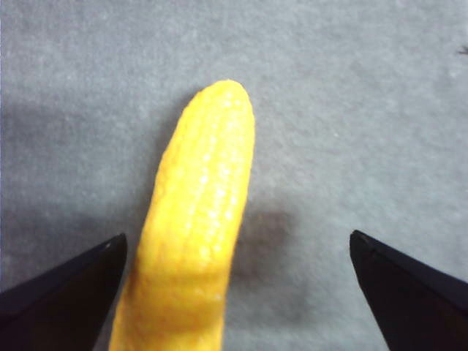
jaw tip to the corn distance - 0.7 in
